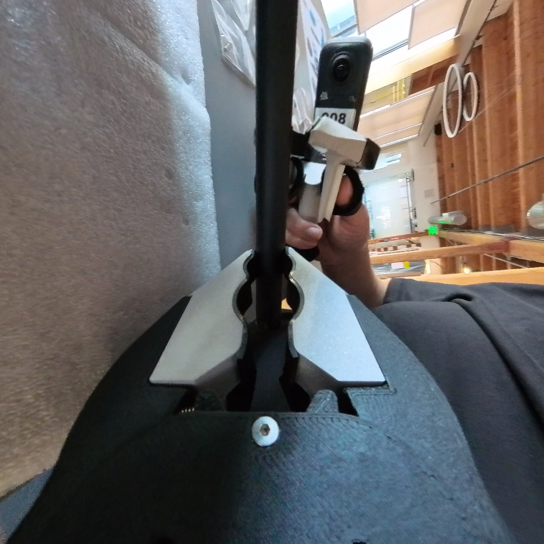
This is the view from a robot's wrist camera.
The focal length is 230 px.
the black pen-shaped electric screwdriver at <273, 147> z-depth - 0.102 m
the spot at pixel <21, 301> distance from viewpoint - 0.070 m
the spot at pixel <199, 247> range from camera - 0.139 m
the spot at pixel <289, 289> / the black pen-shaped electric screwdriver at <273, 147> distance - 0.064 m
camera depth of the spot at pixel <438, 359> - 0.211 m
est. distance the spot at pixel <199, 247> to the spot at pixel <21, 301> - 0.080 m
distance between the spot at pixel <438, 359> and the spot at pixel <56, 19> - 0.317 m
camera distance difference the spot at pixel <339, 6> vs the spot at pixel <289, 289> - 3.565 m
